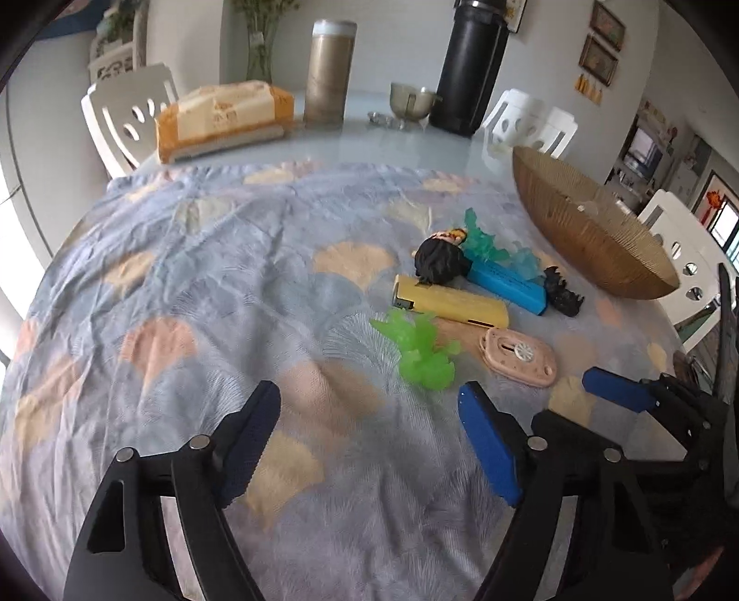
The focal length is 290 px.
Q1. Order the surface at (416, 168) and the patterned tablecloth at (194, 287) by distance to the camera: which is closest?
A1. The patterned tablecloth at (194, 287).

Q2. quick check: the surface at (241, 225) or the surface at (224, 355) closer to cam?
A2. The surface at (224, 355).

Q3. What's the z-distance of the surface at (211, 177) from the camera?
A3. ~25.1 cm.

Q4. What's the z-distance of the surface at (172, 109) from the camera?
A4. ~25.5 cm.

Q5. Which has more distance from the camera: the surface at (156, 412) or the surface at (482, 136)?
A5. The surface at (482, 136).

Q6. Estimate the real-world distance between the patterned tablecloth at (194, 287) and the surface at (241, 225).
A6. ~6.9 cm.

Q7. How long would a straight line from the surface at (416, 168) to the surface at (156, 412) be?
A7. ~35.9 cm.

